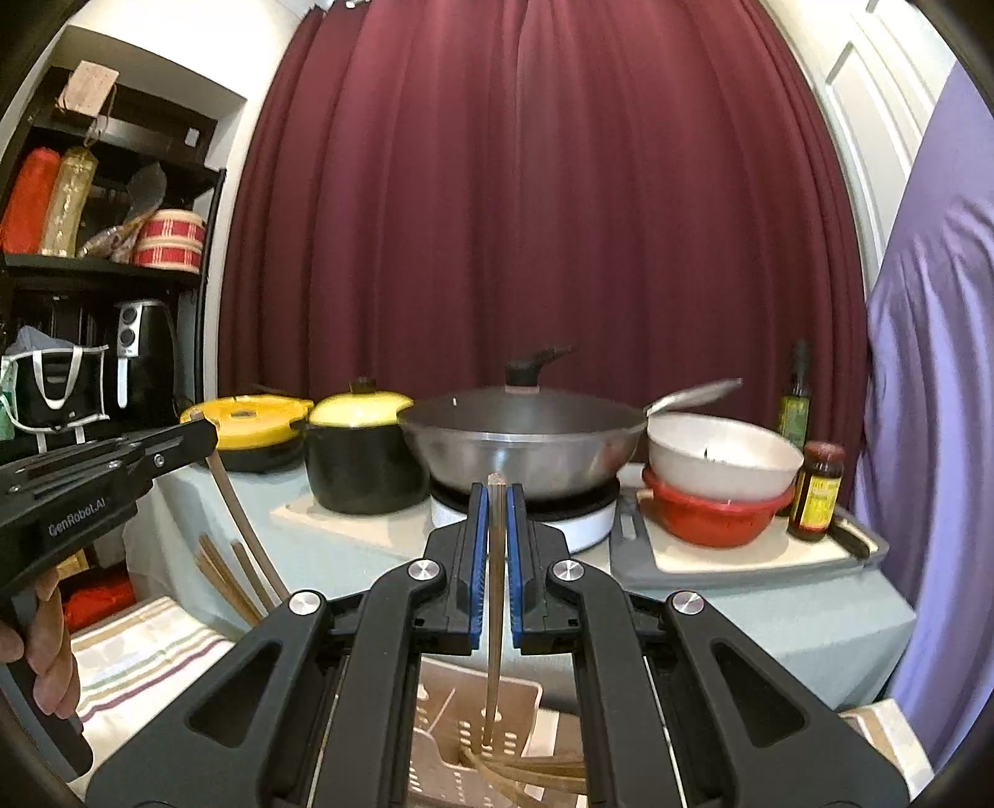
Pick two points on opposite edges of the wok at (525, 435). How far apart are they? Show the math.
True size ≈ 23.8 cm
Edge pixels: (432, 477), (608, 400)
Size in the image = sqrt((608 - 432)^2 + (477 - 400)^2) = 192 px
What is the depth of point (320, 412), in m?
0.546
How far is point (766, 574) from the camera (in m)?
0.334
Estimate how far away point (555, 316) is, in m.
0.801
